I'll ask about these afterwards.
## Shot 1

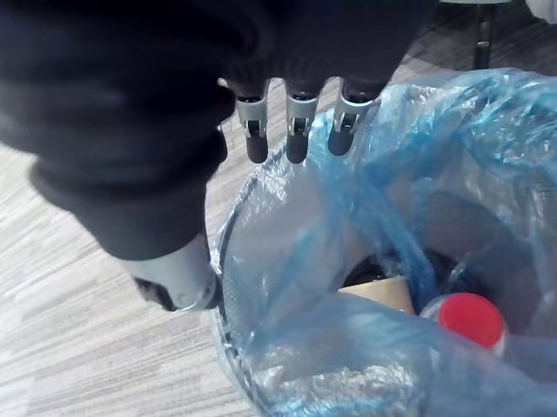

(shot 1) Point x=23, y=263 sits 94.3 centimeters from the camera.
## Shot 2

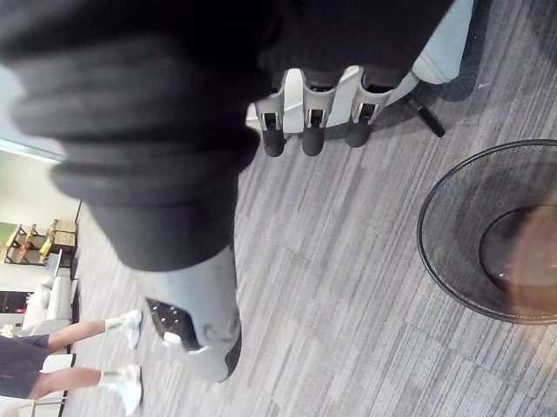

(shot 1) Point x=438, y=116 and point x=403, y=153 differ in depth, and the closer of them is point x=438, y=116.
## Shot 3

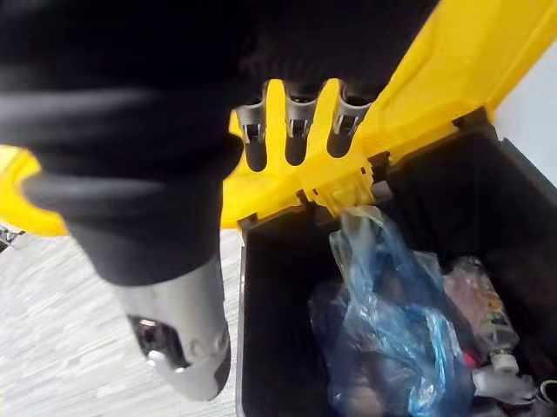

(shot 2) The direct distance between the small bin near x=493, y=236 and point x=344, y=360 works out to 42.5 centimeters.
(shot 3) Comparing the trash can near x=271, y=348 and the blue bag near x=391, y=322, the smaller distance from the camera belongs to the blue bag.
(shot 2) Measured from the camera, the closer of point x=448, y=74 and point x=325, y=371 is point x=448, y=74.
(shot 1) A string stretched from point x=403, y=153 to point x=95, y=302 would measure 74.3 centimeters.
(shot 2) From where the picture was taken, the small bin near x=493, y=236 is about 50.6 centimeters away.
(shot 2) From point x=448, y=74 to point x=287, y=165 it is 58.6 centimeters.
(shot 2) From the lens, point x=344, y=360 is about 64.9 centimeters away.
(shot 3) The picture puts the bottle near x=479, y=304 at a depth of 40.7 centimeters.
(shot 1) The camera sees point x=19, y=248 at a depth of 103.1 centimeters.
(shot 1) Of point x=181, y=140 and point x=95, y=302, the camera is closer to point x=181, y=140.
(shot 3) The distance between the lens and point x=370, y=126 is 30.7 centimeters.
